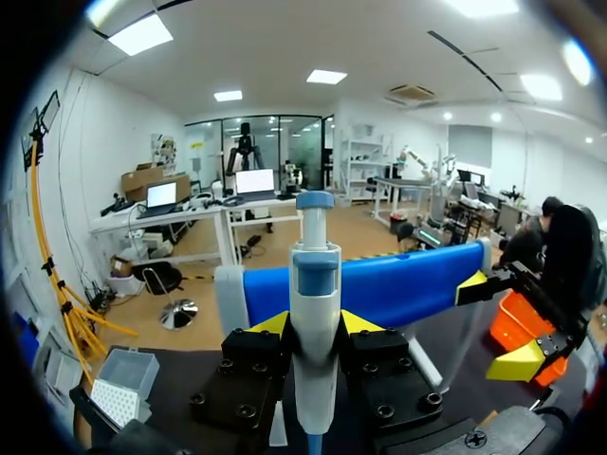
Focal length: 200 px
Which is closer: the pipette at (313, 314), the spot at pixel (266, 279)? The pipette at (313, 314) is nearer the lens.
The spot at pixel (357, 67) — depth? Roughly 221.7 centimetres from the viewpoint.
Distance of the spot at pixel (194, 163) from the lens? 441.4 centimetres from the camera.
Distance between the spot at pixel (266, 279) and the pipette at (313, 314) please Roughly 7.0 centimetres.
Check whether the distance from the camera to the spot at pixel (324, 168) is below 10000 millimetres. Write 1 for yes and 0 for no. 1
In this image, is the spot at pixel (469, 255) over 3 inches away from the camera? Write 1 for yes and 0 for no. 1
